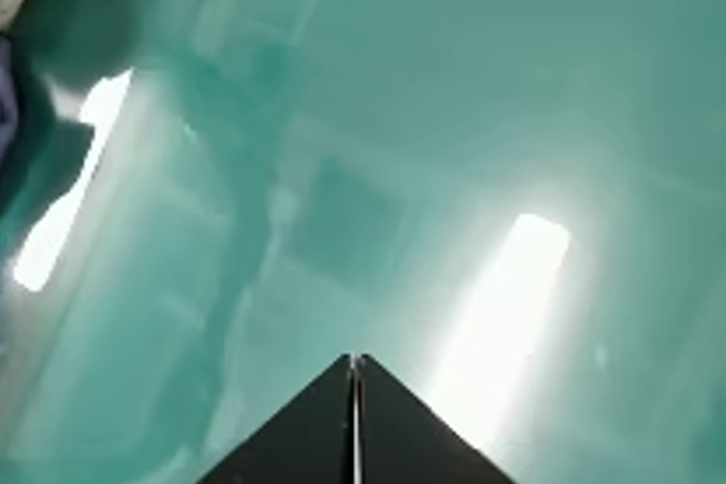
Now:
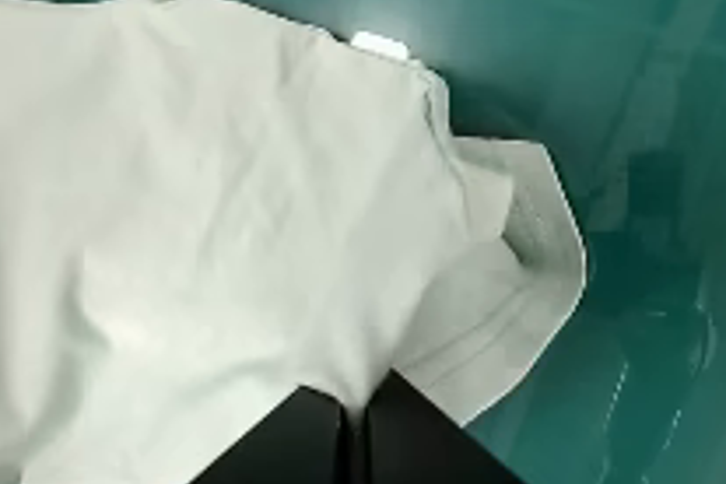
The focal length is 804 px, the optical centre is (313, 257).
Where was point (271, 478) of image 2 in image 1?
on the gripper
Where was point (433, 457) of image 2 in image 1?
on the gripper
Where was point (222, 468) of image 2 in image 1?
on the gripper
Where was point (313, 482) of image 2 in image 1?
on the gripper
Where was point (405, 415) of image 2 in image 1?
on the gripper
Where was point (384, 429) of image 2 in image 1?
on the gripper
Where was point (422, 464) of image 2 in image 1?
on the gripper
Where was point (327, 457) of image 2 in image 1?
on the gripper
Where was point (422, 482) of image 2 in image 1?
on the gripper
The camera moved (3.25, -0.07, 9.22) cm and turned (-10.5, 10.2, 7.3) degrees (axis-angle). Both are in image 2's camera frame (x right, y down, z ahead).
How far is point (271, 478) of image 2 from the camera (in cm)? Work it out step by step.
Same point in image 1: it moves with the camera, so can't triangulate
Estimated depth ≈ 11.1 cm
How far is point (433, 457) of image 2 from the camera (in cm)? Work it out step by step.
Same point in image 1: it moves with the camera, so can't triangulate
Estimated depth ≈ 11.7 cm
